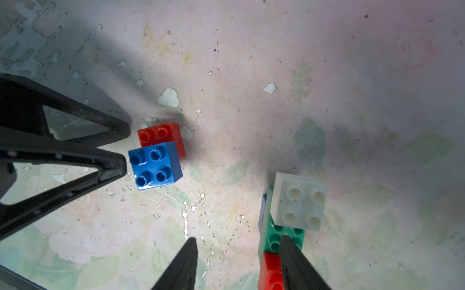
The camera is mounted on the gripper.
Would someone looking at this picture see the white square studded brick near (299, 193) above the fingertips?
yes
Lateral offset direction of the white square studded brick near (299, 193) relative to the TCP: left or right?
right
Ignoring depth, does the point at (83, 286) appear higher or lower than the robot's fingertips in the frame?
lower
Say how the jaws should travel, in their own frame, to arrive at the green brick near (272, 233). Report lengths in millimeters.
right 29; down 28; forward 28
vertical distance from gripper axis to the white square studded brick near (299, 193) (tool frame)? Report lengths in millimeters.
up 15
